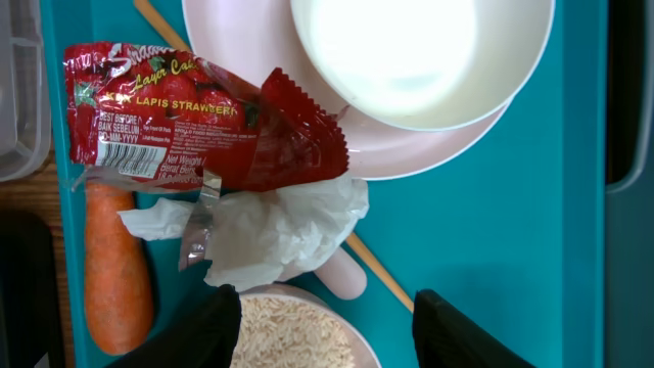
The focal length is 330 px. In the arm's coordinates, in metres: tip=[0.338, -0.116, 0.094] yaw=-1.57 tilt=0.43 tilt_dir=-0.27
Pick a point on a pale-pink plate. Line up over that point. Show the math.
Pale-pink plate: at (241, 31)
Going straight down, the gripper lands at: (311, 257)
Offset right in the image ≈ -0.034 m
Offset up in the image ≈ 0.111 m
Image right, in the arm's axes = (cos(yaw), sin(yaw)) = (cos(-1.57), sin(-1.57)) = (0.001, -1.000)
Image up, in the arm's axes = (-sin(yaw), cos(yaw)) = (1.000, 0.001)
Move = offset right × image right + offset up × image up = -0.034 × (0.001, -1.000) + 0.111 × (1.000, 0.001) = (0.111, 0.034) m
Goal = tip + move = (0.338, -0.116) + (0.111, 0.034) = (0.449, -0.082) m
Distance to move = √(0.111² + 0.034²) = 0.116 m
Already lined up (within 0.02 m)? 0.116 ≥ 0.02, so no
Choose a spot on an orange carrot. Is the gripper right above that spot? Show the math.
Orange carrot: at (119, 308)
Going straight down, the gripper lands at: (311, 257)
Offset right in the image ≈ -0.091 m
Offset up in the image ≈ -0.029 m
Image right, in the arm's axes = (cos(yaw), sin(yaw)) = (cos(-1.57), sin(-1.57)) = (0.001, -1.000)
Image up, in the arm's axes = (-sin(yaw), cos(yaw)) = (1.000, 0.001)
Move = offset right × image right + offset up × image up = -0.091 × (0.001, -1.000) + (-0.029) × (1.000, 0.001) = (-0.029, 0.091) m
Goal = tip + move = (0.338, -0.116) + (-0.029, 0.091) = (0.309, -0.025) m
Distance to move = √((-0.029)² + 0.091²) = 0.096 m
Lined up (within 0.02 m)? 0.096 ≥ 0.02, so no
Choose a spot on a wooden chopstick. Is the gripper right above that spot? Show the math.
Wooden chopstick: at (355, 243)
Going straight down, the gripper lands at: (311, 257)
Offset right in the image ≈ 0.029 m
Offset up in the image ≈ -0.004 m
Image right, in the arm's axes = (cos(yaw), sin(yaw)) = (cos(-1.57), sin(-1.57)) = (0.001, -1.000)
Image up, in the arm's axes = (-sin(yaw), cos(yaw)) = (1.000, 0.001)
Move = offset right × image right + offset up × image up = 0.029 × (0.001, -1.000) + (-0.004) × (1.000, 0.001) = (-0.004, -0.029) m
Goal = tip + move = (0.338, -0.116) + (-0.004, -0.029) = (0.334, -0.145) m
Distance to move = √((-0.004)² + (-0.029)²) = 0.029 m
Lined up (within 0.02 m)? 0.029 ≥ 0.02, so no
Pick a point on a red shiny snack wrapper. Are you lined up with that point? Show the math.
Red shiny snack wrapper: at (171, 119)
Going straight down, the gripper lands at: (311, 257)
Offset right in the image ≈ -0.066 m
Offset up in the image ≈ 0.062 m
Image right, in the arm's axes = (cos(yaw), sin(yaw)) = (cos(-1.57), sin(-1.57)) = (0.001, -1.000)
Image up, in the arm's axes = (-sin(yaw), cos(yaw)) = (1.000, 0.001)
Move = offset right × image right + offset up × image up = -0.066 × (0.001, -1.000) + 0.062 × (1.000, 0.001) = (0.062, 0.066) m
Goal = tip + move = (0.338, -0.116) + (0.062, 0.066) = (0.400, -0.050) m
Distance to move = √(0.062² + 0.066²) = 0.091 m
Lined up (within 0.02 m)? 0.091 ≥ 0.02, so no
